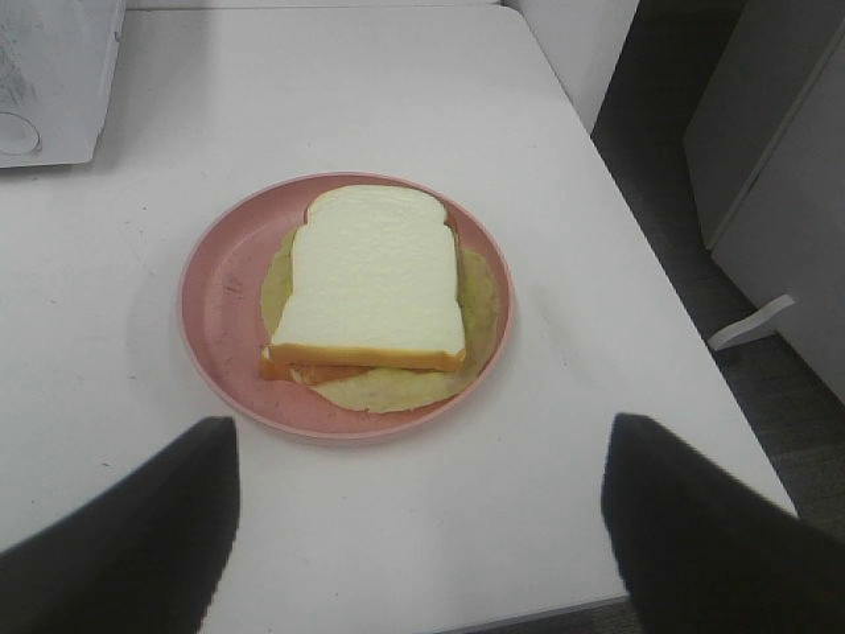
Operator: how far is the hand from the round pink plate located at x=213, y=332 at the finger tips
In m, please. Just the number.
Robot: 0.316
